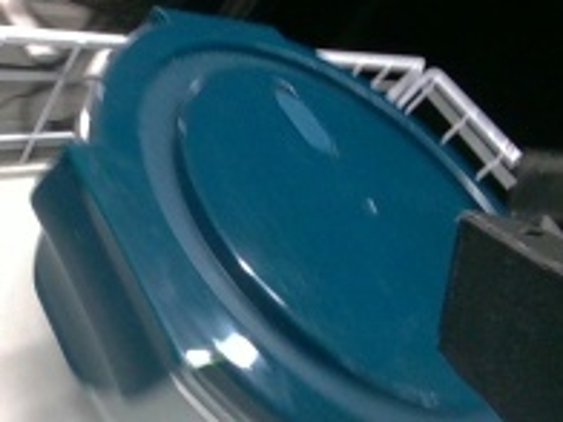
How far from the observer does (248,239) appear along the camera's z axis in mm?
132

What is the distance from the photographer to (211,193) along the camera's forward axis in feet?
0.443

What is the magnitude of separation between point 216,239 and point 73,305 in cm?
3.2

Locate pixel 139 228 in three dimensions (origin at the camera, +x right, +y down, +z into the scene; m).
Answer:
(-0.027, 0.003, 0.117)

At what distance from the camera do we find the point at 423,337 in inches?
5.83

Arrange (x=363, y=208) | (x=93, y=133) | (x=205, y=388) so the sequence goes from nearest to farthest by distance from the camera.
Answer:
(x=205, y=388) < (x=93, y=133) < (x=363, y=208)

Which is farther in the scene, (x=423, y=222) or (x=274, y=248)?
(x=423, y=222)

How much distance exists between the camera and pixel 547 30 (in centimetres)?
120.8

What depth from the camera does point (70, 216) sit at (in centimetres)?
11.8

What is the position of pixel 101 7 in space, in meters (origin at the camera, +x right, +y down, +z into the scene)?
(-0.581, -0.659, 1.997)

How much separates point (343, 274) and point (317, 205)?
0.021m

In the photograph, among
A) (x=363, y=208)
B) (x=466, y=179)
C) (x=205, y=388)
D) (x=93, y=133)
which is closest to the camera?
(x=205, y=388)

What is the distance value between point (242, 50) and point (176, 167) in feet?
0.227

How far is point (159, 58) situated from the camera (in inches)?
6.29

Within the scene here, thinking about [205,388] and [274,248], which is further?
[274,248]

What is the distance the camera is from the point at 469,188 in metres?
0.226

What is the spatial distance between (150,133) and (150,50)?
3.2 cm

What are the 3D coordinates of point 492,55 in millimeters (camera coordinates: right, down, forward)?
(383, -285, 1266)

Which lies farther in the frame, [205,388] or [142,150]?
[142,150]

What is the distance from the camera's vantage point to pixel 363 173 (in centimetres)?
18.5

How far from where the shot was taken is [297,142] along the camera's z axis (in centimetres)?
17.3

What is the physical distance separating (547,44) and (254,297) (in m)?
1.219

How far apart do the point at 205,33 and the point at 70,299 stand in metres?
0.096
